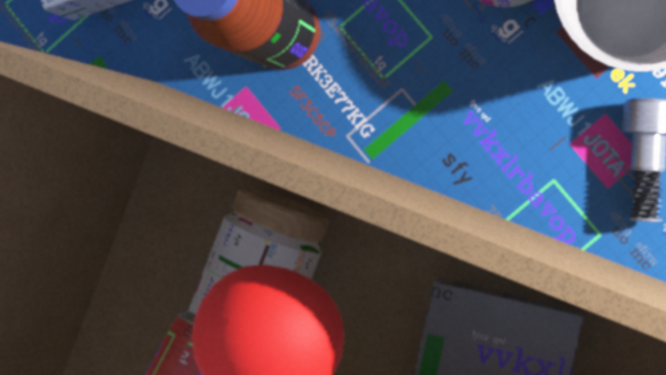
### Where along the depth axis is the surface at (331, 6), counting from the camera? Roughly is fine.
about 25 inches

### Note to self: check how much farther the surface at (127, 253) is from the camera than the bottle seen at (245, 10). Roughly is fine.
about 6 inches

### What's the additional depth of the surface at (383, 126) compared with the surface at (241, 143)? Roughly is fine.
about 8 inches

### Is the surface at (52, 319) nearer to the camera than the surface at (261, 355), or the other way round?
the surface at (261, 355)

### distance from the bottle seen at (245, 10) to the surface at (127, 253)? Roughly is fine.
about 8 inches

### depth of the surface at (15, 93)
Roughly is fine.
about 19 inches

